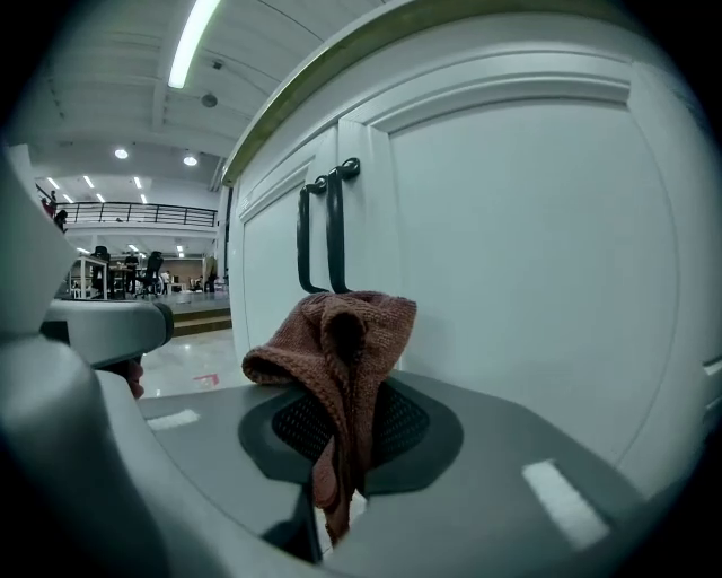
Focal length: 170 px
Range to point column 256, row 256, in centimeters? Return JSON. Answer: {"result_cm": 24.2}
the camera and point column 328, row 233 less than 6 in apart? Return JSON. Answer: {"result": true}
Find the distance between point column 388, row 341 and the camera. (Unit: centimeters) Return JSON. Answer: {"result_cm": 7.9}
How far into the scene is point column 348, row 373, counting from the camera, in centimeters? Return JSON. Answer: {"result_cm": 7.7}
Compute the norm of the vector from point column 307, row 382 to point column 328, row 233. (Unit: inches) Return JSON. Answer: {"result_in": 3.3}
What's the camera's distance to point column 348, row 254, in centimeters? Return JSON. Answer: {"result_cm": 12.8}
